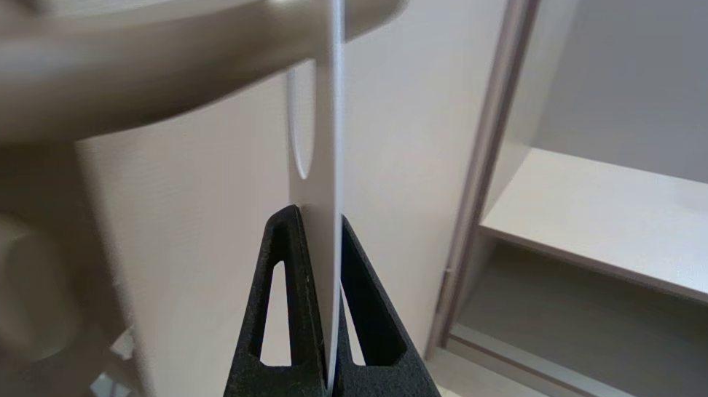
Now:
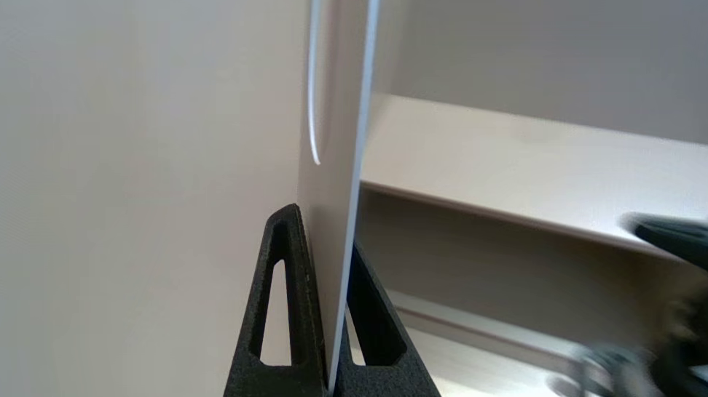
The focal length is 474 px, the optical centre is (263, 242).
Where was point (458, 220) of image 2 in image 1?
[595, 283]
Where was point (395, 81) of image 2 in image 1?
[540, 134]
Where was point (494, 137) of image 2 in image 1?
[650, 199]
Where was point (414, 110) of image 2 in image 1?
[557, 164]
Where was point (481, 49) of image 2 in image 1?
[642, 108]
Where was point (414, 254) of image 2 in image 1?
[543, 312]
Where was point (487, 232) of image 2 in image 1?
[629, 299]
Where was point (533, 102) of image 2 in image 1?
[701, 166]
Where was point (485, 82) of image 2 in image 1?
[643, 141]
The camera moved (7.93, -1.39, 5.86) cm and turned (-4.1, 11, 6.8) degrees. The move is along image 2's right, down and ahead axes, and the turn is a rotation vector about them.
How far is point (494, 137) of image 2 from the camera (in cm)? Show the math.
Match in image 1: (650, 199)
Lens distortion: too large to triangulate
Estimated depth ≈ 109.6 cm
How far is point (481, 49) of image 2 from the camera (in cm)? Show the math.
Match in image 1: (642, 108)
Lens distortion: too large to triangulate
Estimated depth ≈ 108.2 cm
